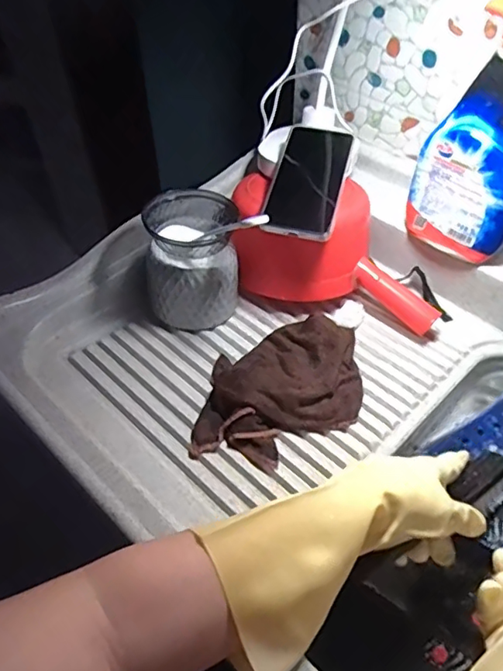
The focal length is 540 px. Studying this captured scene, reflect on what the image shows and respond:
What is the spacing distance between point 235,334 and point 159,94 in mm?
1072

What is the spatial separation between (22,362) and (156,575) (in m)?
0.302

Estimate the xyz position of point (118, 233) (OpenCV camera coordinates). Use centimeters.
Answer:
(-15.5, -11.9, 63.2)

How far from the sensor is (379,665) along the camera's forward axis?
471 mm

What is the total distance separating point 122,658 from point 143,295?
0.394 metres

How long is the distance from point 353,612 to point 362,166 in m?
0.543

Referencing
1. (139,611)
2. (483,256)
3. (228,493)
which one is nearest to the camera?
(139,611)

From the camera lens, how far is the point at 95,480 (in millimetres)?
455

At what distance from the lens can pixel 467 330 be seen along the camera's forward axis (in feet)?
2.105

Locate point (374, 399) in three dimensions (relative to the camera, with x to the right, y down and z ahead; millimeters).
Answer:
(129, 67, 561)

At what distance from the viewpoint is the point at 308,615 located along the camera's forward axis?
35.4cm

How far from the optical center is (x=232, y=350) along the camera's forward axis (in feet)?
2.014

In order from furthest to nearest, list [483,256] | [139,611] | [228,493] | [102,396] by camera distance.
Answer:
1. [483,256]
2. [102,396]
3. [228,493]
4. [139,611]

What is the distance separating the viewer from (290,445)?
0.521 m

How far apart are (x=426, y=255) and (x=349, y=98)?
0.769ft

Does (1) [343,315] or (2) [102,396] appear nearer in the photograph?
(2) [102,396]

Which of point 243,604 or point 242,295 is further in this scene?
point 242,295

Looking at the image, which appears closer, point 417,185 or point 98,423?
point 98,423

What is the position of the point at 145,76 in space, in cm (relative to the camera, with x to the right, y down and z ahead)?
(-27.5, -66.7, 141.0)

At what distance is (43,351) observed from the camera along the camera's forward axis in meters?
0.582

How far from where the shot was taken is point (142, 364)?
58.5 centimetres

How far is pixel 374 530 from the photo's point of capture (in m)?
0.404

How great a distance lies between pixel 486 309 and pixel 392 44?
1.065ft
